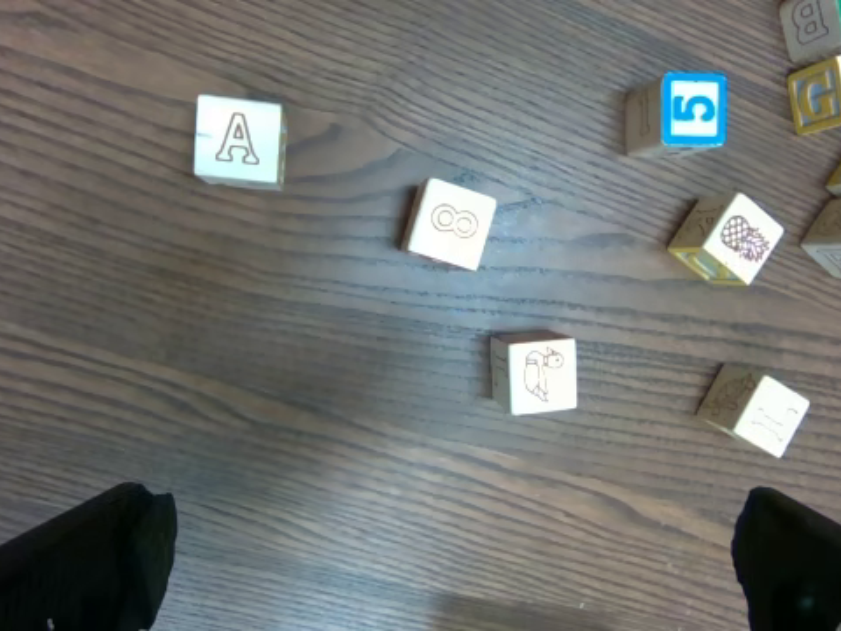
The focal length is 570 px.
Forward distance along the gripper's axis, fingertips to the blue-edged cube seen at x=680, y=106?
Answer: 0.182 meters forward.
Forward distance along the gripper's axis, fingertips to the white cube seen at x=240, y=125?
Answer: 0.148 meters forward.
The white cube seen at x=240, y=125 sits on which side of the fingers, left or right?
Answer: The answer is left.
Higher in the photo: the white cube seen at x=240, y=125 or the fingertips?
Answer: In the photo, the white cube seen at x=240, y=125 appears higher than the fingertips.
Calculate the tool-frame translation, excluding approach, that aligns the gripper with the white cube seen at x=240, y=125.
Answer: Go 0.071 meters left and 0.043 meters up.
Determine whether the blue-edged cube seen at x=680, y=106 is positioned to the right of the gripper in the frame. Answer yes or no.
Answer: Yes.
